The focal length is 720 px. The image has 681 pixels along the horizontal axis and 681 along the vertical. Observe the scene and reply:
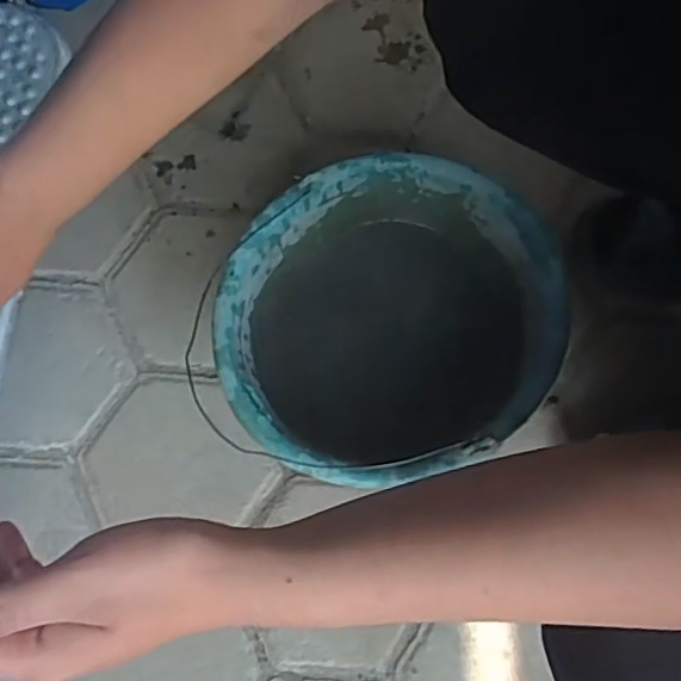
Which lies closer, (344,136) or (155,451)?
(155,451)

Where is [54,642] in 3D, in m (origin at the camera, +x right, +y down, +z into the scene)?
(-0.117, 0.124, 0.295)

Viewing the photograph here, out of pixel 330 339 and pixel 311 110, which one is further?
pixel 311 110

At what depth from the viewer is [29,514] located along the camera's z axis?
762 millimetres

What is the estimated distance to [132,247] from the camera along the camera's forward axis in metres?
0.846

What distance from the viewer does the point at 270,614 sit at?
1.065 feet

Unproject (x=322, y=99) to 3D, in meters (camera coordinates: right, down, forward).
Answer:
(-0.022, -0.302, 0.895)

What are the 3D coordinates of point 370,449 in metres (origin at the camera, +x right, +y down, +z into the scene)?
(0.033, 0.119, 0.785)

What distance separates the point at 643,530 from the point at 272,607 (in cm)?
17.7

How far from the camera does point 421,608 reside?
1.089 feet

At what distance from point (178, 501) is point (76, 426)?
0.143m

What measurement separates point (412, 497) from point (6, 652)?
194 mm

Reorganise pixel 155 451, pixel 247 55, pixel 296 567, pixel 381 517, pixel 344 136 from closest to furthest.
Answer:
pixel 296 567 → pixel 381 517 → pixel 247 55 → pixel 155 451 → pixel 344 136

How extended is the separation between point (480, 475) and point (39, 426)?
0.585 metres

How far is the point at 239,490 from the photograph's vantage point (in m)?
0.787

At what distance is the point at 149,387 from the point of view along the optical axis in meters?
0.809

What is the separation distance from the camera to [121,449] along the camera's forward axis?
791mm

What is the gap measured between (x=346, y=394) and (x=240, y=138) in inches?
13.46

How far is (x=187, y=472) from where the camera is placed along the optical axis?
789mm

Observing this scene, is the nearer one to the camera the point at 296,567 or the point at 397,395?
the point at 296,567

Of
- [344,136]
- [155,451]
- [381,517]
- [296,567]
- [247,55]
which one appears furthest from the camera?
[344,136]

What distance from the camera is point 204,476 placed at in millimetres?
789

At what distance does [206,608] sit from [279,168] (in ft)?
2.140
